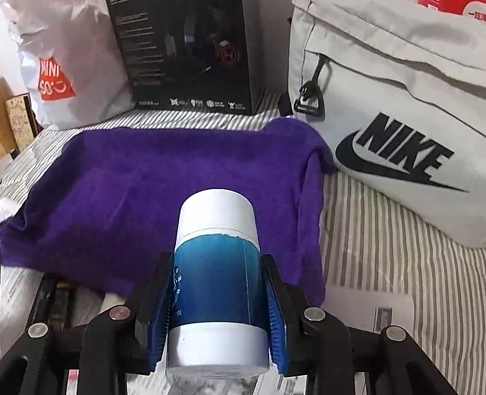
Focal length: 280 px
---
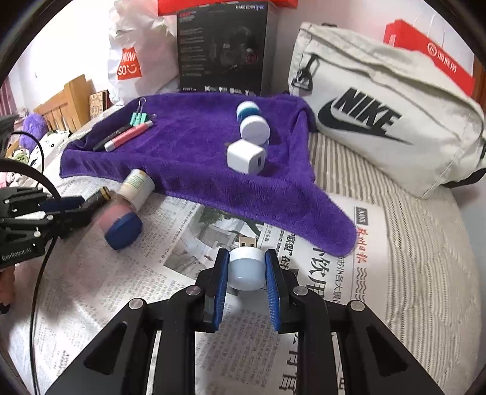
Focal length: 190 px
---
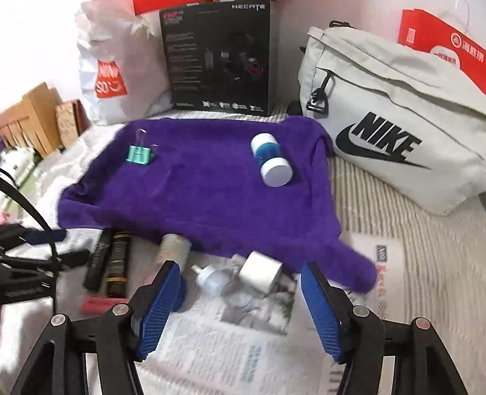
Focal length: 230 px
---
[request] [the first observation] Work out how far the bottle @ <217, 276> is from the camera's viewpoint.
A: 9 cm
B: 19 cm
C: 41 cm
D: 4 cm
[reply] A: 9 cm
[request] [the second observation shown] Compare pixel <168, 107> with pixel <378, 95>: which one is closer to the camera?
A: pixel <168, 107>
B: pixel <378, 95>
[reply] B: pixel <378, 95>
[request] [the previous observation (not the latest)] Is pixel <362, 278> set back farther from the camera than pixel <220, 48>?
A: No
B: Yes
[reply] A: No
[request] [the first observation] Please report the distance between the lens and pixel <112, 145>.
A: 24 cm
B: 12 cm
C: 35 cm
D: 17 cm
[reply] C: 35 cm
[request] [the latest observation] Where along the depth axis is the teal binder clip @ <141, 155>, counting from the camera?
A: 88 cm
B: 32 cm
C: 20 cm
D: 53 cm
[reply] B: 32 cm
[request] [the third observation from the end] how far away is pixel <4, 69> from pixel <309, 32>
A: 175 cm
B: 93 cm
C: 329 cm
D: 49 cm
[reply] B: 93 cm
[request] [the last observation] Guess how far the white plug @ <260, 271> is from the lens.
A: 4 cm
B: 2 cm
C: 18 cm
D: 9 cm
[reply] C: 18 cm
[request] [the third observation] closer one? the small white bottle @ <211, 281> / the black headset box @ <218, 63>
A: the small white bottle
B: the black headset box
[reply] A: the small white bottle
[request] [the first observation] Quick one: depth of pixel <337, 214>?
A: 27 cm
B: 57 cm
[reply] A: 27 cm
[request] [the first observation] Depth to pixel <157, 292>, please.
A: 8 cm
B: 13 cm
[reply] A: 8 cm
